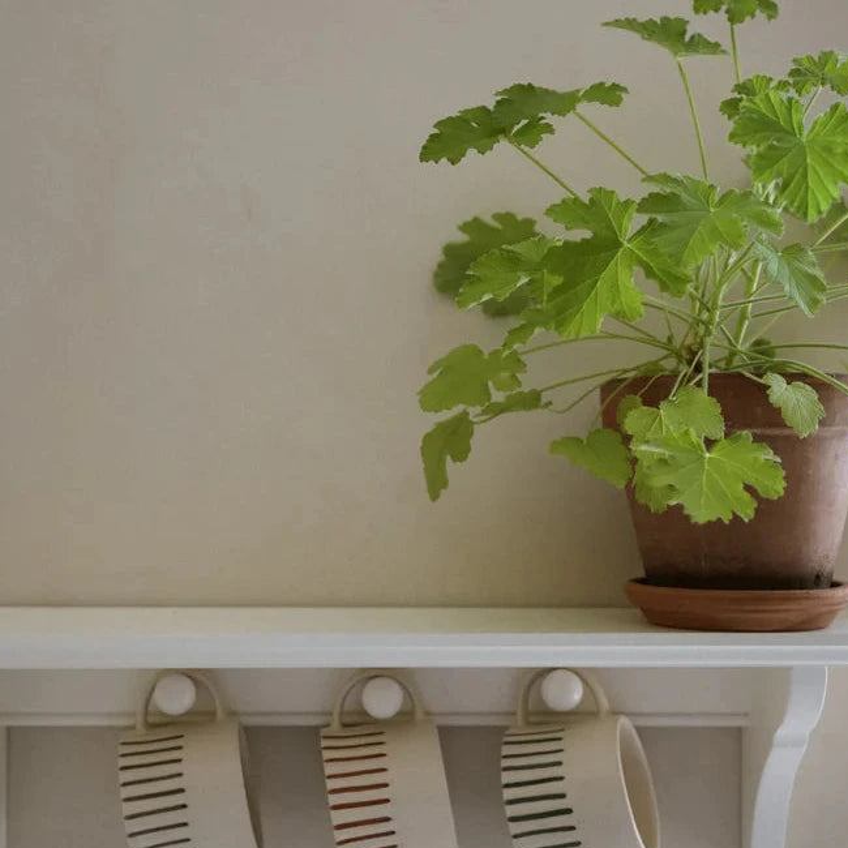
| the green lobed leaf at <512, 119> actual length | 4 inches |
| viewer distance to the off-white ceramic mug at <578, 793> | 41 inches |
